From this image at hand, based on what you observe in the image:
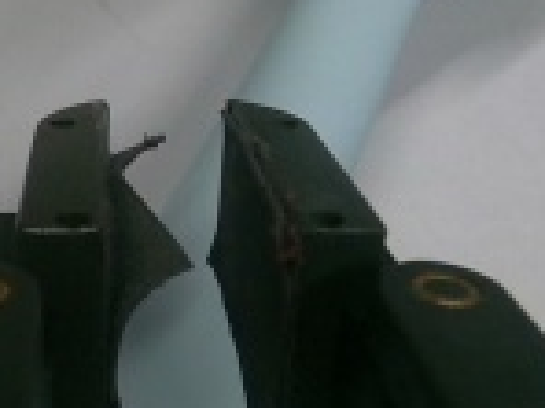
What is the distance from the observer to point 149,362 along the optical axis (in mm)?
105

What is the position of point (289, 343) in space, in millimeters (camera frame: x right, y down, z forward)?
(1, 15, 84)

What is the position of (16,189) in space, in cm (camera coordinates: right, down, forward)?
(-4.8, -0.3, 14.4)

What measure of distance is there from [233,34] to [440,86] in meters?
0.045

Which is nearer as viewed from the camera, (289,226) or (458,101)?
(289,226)

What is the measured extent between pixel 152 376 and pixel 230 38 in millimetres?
85

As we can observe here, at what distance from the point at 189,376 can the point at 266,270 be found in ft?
0.079

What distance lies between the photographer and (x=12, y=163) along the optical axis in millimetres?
145

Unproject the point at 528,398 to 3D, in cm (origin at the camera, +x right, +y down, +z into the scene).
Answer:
(2.0, 1.6, 6.8)

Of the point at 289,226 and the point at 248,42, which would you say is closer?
the point at 289,226

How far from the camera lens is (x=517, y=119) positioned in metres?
0.181

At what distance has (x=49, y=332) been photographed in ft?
0.259

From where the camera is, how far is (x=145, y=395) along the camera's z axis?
0.102 meters

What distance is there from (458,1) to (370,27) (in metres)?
0.052

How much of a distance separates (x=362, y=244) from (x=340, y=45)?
6.2 centimetres

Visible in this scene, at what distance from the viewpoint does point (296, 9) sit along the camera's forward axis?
0.464ft

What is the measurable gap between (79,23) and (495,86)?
3.50 inches

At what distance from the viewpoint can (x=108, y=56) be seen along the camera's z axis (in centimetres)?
15.7

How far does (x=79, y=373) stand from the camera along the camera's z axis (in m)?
0.081

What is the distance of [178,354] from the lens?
0.349 ft
